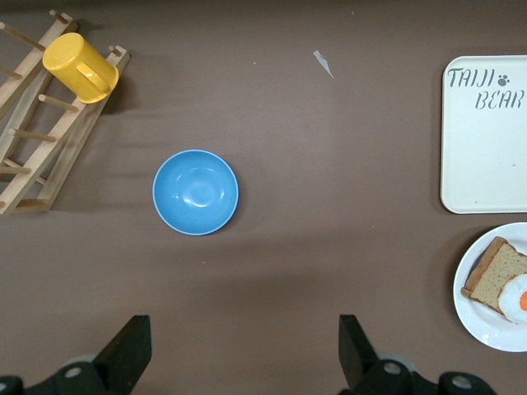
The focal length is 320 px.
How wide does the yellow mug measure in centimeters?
6.4

